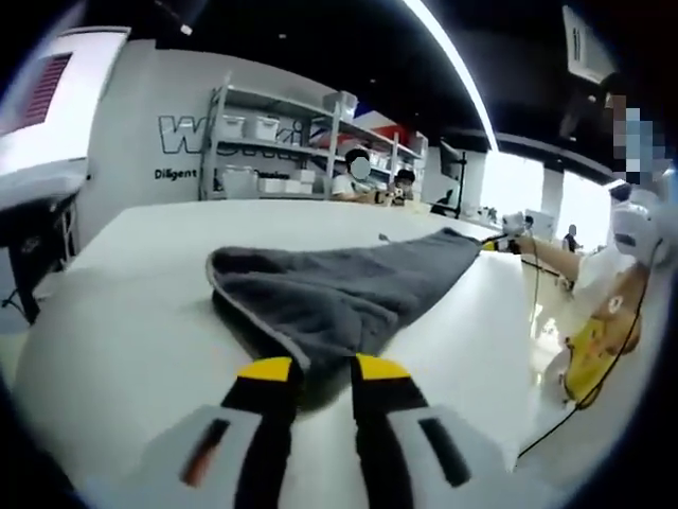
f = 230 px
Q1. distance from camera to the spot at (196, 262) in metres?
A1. 0.27

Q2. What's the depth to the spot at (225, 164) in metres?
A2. 2.33

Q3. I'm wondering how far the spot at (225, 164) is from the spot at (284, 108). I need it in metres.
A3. 1.02

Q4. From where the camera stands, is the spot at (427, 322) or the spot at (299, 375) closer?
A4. spot at (299, 375)

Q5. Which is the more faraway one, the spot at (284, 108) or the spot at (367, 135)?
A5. spot at (367, 135)

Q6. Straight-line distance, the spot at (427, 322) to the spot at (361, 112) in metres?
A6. 4.51

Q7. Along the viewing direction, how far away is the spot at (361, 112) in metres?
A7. 3.69

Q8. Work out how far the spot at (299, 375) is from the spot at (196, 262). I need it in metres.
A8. 0.26

